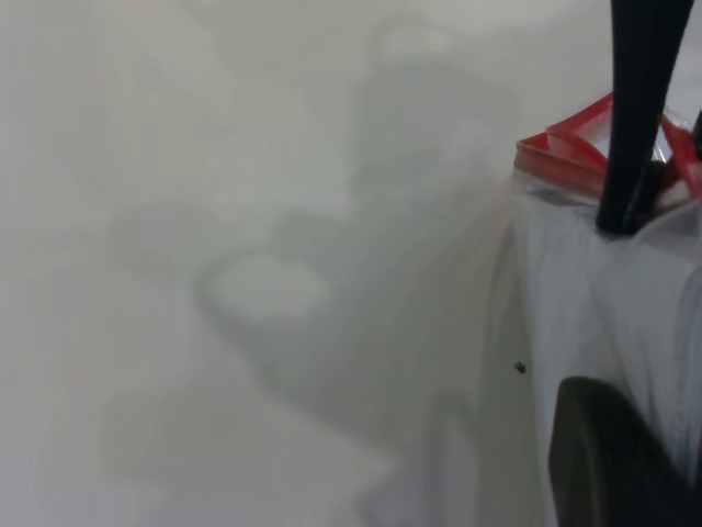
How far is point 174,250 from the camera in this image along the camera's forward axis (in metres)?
0.272

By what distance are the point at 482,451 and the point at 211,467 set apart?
0.318 ft

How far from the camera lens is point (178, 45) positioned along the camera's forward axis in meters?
0.318

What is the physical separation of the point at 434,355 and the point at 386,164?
3.55 inches

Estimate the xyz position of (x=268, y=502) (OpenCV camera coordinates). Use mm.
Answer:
(-31, 79, 230)

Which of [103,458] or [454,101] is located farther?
[454,101]

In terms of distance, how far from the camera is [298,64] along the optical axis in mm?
319

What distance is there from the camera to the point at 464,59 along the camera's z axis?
329mm

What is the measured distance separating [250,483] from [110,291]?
0.305ft

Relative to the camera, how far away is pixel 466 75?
0.325 m

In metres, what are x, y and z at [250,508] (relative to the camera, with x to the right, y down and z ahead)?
(-0.036, 0.080, 0.229)

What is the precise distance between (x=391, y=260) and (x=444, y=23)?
13.7 centimetres

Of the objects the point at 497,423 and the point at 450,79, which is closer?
the point at 497,423

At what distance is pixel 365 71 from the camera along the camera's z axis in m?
0.321

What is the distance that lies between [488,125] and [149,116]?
153mm

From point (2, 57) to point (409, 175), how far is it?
19.1 centimetres

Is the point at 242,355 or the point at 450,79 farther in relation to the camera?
the point at 450,79

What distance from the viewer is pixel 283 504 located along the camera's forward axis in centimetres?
22.9

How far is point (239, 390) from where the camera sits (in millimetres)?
248

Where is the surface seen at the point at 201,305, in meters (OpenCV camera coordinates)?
(-0.061, 0.013, 0.262)

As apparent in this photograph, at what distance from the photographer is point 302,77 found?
1.037ft
